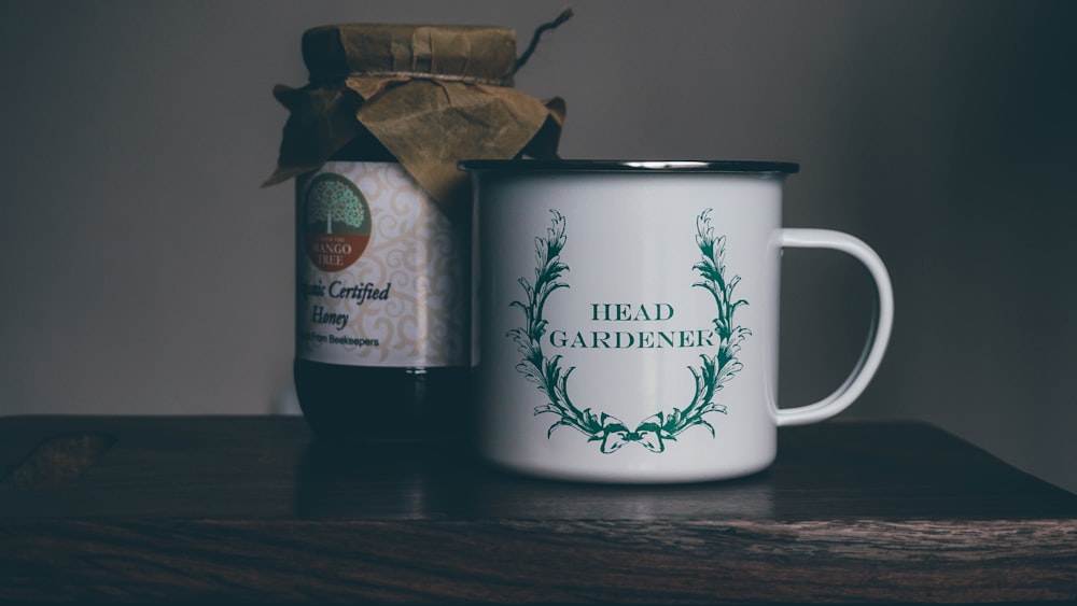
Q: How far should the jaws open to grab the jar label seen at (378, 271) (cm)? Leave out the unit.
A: 6.3
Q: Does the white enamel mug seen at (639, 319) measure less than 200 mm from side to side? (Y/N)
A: Y.
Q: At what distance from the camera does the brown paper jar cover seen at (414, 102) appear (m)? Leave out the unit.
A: 0.535
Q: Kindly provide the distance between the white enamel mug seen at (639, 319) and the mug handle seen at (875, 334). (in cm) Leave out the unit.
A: 8.0
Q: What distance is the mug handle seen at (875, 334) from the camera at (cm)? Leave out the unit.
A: 52.5
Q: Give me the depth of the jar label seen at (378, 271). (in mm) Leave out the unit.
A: 535
